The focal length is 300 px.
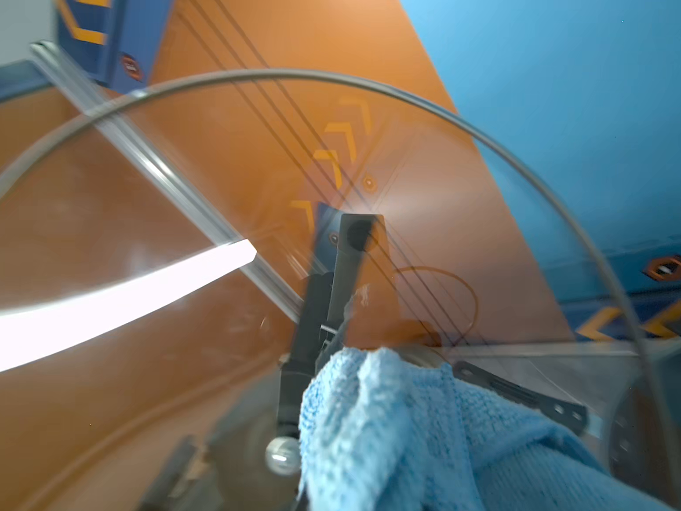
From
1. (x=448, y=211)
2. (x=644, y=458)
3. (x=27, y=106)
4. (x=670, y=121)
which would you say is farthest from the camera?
(x=27, y=106)

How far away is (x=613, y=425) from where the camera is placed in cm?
30.7

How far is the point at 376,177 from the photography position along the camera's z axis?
47.4 cm

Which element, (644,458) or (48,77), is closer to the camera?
(644,458)

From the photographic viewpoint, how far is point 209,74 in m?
0.503

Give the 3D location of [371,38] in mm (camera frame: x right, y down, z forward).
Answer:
(38, -243, 351)

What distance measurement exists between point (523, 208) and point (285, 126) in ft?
1.262

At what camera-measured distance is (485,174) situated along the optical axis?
38.6cm

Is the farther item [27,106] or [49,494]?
[27,106]

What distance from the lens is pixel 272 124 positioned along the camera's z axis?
506 millimetres

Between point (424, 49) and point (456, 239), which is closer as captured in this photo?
point (424, 49)

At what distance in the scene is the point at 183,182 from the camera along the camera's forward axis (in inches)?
28.72

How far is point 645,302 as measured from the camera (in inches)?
15.34

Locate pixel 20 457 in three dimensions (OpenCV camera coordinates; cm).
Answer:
(-51.2, 30.3, 51.8)

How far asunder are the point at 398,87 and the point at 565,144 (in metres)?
0.208

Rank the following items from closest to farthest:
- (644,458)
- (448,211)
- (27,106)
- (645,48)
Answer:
(645,48) < (644,458) < (448,211) < (27,106)

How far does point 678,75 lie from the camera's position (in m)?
0.246

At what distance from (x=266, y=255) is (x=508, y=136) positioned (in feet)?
1.997

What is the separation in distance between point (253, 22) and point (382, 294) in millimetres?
503

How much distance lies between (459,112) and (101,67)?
0.698 m

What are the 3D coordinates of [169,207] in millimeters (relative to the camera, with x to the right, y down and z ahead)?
(-401, -107, 729)

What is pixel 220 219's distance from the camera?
0.764 meters

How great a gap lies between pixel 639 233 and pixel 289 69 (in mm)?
504
